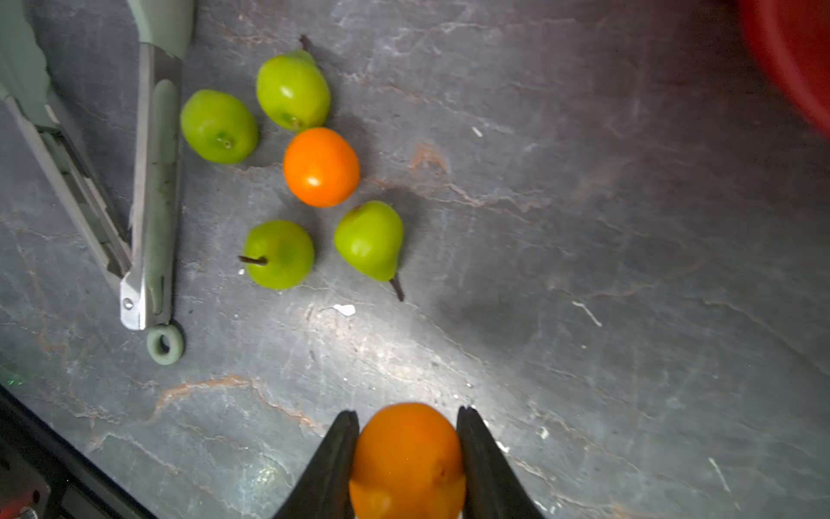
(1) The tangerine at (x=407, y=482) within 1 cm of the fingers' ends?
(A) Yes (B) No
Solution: B
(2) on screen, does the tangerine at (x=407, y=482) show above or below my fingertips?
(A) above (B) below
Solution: B
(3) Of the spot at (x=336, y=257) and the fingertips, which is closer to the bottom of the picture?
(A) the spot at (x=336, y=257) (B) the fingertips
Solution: B
